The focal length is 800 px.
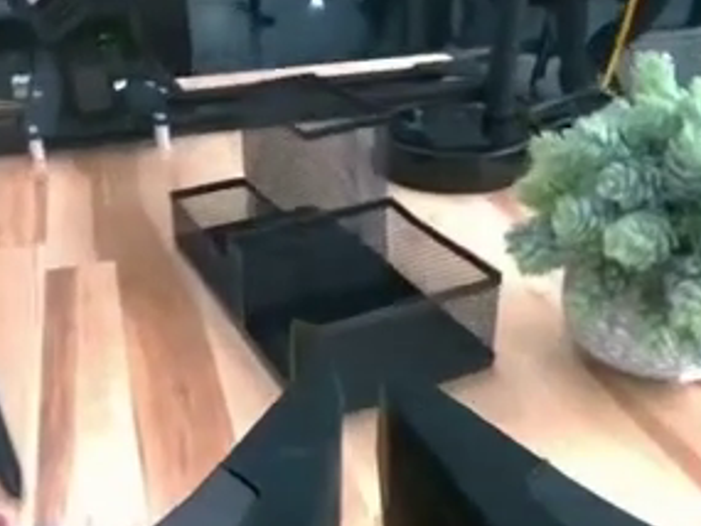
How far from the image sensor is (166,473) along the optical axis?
335 millimetres

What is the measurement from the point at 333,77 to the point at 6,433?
54.5cm

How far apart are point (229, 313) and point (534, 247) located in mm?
170

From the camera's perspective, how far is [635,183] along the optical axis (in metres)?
0.335

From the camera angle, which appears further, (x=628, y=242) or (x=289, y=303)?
(x=289, y=303)

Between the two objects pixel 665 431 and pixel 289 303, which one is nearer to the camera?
pixel 665 431

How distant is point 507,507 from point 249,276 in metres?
0.368

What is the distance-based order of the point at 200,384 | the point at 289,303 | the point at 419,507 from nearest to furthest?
the point at 419,507 < the point at 200,384 < the point at 289,303

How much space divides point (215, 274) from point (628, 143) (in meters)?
0.231

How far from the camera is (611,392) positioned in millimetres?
393

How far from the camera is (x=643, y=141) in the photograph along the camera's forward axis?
34.6cm

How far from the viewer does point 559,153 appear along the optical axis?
373 mm

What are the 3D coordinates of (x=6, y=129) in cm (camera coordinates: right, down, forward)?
(-29.2, -11.4, 65.5)

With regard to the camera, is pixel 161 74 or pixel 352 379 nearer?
pixel 352 379

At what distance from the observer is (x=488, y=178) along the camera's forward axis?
23.43 inches

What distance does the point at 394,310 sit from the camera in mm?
363

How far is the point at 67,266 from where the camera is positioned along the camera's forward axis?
49.1 cm

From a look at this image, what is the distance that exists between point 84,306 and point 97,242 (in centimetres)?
8.3

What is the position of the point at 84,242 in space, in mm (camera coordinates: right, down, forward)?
(-178, -14, 522)

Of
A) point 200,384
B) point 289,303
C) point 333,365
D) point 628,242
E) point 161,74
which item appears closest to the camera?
point 628,242

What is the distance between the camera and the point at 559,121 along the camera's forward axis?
2.195ft

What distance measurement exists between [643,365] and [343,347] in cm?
14.4

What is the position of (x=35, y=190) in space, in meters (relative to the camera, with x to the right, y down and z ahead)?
(-0.242, -0.056, 0.595)
